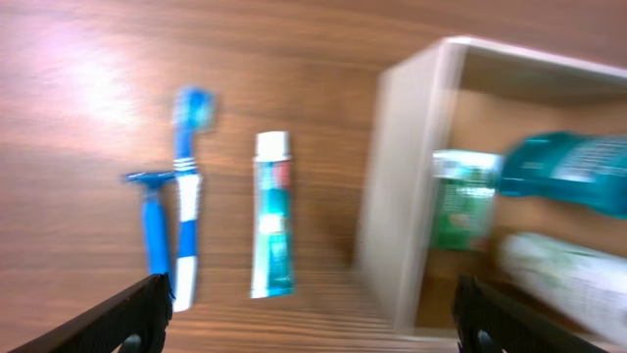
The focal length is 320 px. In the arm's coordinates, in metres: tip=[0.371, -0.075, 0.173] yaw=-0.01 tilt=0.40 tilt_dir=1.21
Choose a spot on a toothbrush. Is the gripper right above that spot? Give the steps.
Toothbrush: pixel (194, 102)
Where the gripper would land: (284, 201)
Offset right in the picture ~ -0.071 m
Offset up in the picture ~ 0.079 m
Picture right, in the arm's axes = (cos(yaw), sin(yaw)) = (cos(-0.01), sin(-0.01)) = (1.000, -0.010)
Picture up, in the arm's axes = (-sin(yaw), cos(yaw)) = (0.010, 1.000)
Move = offset right * picture right + offset up * picture up = -0.071 * (1.000, -0.010) + 0.079 * (0.010, 1.000) = (-0.070, 0.080) m
Goal = tip + move = (0.371, -0.075) + (-0.070, 0.080) = (0.301, 0.005) m
Distance to move = sqrt((-0.070)**2 + 0.080**2) = 0.106 m
Lined up (within 0.02 m)? 0.106 >= 0.02, so no
